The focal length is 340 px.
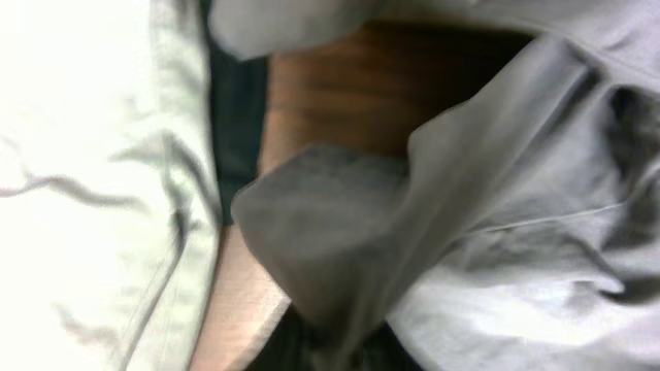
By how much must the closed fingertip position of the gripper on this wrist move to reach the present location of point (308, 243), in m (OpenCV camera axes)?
(-0.012, -0.002, 0.088)

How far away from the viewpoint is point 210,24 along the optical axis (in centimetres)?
18.4

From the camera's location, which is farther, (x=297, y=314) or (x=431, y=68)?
(x=431, y=68)

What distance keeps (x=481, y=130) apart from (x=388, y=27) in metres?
0.081

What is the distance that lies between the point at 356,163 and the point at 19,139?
0.615 feet

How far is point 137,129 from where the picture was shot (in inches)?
6.70

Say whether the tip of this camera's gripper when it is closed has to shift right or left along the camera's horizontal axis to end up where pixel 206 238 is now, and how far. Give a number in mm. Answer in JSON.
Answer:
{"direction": "left", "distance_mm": 69}

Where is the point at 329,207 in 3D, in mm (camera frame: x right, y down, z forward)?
(-2, 12, 186)

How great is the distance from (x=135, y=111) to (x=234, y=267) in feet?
0.341

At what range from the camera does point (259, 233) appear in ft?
0.615

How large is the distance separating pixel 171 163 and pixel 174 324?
0.310ft

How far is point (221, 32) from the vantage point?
0.610 ft

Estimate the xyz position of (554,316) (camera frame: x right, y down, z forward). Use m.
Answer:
(0.130, 0.077, 0.194)

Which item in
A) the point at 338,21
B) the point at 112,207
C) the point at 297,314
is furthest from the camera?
the point at 338,21

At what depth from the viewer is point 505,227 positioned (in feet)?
0.636

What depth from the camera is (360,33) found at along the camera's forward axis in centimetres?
19.8

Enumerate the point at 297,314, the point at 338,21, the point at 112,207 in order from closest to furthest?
the point at 297,314
the point at 112,207
the point at 338,21

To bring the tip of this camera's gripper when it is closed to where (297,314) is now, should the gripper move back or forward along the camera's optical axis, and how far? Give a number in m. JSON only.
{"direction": "back", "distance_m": 0.022}

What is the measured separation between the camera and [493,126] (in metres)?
0.191

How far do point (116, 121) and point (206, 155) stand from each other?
0.048m

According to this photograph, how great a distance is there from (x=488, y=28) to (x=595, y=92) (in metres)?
0.073

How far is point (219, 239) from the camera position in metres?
0.189

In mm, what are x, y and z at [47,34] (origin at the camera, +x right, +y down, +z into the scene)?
(-154, -82, 179)

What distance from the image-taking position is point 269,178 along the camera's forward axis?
0.196m

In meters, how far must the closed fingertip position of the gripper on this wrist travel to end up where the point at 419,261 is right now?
0.110

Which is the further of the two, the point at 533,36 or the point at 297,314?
the point at 533,36
